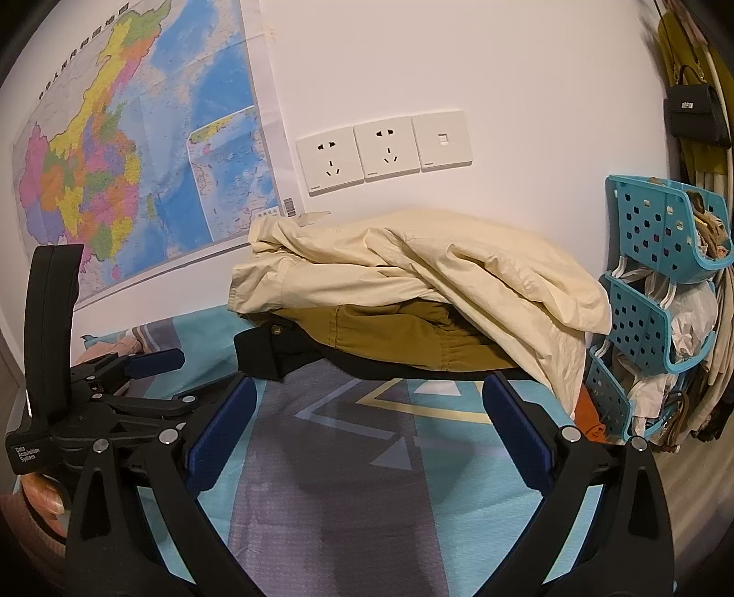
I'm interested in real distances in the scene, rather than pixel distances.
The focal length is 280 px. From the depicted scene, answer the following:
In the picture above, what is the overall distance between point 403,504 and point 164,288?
51.6cm

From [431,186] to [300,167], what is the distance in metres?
0.209

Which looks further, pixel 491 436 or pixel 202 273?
pixel 202 273

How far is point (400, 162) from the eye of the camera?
0.410 metres

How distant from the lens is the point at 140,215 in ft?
1.221

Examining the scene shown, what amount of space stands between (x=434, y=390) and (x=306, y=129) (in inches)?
15.73

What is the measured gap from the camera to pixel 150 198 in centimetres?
36.3

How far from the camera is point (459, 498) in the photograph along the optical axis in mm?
146

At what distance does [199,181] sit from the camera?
37.0 cm

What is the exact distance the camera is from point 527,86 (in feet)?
1.113

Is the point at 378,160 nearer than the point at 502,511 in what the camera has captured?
No

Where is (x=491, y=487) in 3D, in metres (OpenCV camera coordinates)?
(0.083, 0.127, 0.146)

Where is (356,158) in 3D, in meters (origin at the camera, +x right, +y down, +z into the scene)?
(-0.017, -0.220, 0.406)

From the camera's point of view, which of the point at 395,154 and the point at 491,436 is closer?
the point at 491,436

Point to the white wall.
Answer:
(505, 69)

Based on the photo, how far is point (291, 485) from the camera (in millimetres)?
182

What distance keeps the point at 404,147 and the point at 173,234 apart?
0.416 m

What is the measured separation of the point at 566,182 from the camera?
0.423 m
